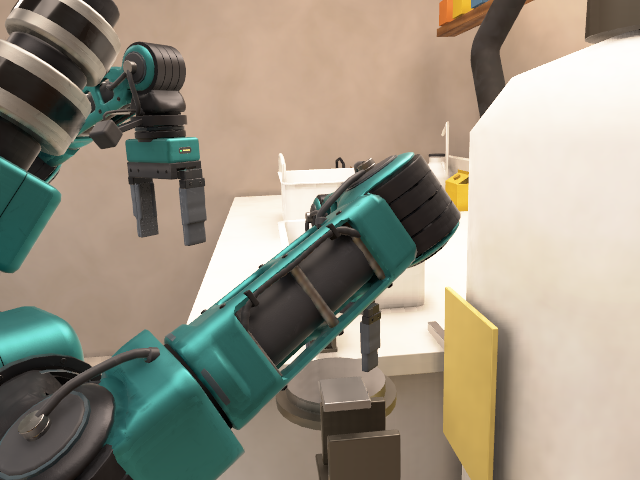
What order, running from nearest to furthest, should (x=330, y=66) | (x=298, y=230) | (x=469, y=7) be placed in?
1. (x=298, y=230)
2. (x=469, y=7)
3. (x=330, y=66)

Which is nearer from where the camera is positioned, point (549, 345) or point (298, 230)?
point (549, 345)

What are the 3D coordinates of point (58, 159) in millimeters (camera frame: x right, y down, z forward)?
(-382, -117, 782)

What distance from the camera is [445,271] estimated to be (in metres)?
1.44

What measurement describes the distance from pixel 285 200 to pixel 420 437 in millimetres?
1052

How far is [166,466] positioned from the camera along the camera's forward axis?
0.31 m

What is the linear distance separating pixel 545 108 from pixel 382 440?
435 mm

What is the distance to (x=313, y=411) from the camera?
0.74 m

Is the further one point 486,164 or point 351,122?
point 351,122

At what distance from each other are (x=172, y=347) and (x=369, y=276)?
0.16 m

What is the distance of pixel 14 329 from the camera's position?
1.256 feet

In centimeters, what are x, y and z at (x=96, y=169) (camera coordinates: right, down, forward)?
(-124.7, -39.3, 299.0)

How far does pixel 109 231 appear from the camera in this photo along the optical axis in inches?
120.82

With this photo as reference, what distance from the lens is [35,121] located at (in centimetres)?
44.0

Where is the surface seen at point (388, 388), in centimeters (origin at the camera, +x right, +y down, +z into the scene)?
(10.2, 22.1, 79.9)

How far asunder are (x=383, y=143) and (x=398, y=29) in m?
0.63

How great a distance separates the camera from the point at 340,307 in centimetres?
44.4

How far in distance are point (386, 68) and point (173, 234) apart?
1.55 m

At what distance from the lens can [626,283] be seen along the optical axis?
588 millimetres

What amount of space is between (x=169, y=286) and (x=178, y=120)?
2.63 m

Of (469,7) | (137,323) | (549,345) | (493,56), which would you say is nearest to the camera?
(549,345)

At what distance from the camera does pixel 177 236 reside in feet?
10.22
